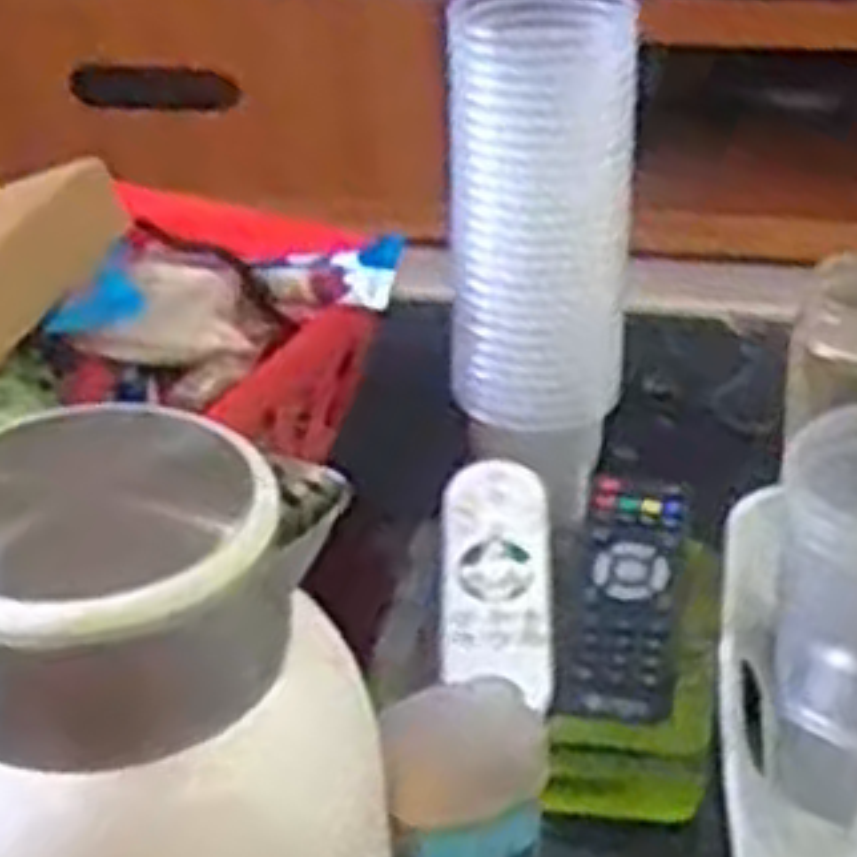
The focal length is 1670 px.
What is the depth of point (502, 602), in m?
0.700
